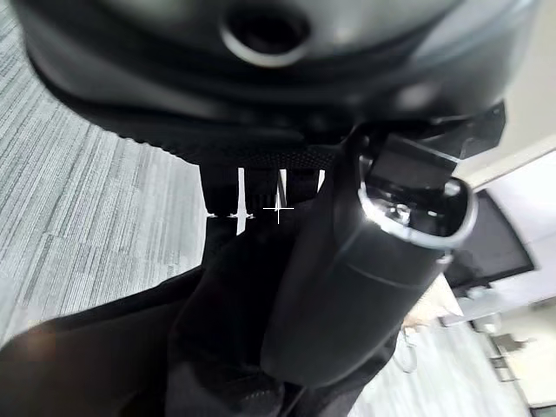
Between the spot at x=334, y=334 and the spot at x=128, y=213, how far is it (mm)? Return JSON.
{"answer_mm": 815}
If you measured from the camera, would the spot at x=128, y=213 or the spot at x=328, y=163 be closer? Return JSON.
{"answer": "spot at x=328, y=163"}
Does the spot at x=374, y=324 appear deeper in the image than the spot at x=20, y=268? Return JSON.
{"answer": false}
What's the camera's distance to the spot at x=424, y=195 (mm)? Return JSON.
{"answer_mm": 58}
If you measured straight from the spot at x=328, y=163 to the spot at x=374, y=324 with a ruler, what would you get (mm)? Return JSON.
{"answer_mm": 43}
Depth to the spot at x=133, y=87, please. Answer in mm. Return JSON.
{"answer_mm": 49}
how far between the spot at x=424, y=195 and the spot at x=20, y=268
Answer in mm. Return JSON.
{"answer_mm": 741}
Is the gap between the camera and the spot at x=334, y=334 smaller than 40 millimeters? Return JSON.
{"answer": false}
